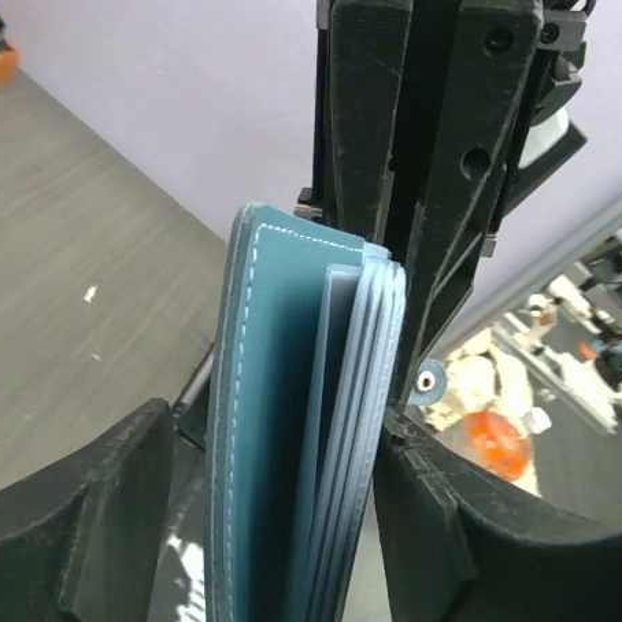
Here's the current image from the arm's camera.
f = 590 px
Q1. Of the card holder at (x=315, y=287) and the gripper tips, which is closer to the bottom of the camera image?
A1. The gripper tips

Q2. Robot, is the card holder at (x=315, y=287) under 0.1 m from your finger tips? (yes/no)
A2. Yes

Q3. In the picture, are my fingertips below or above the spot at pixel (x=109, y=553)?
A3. Above

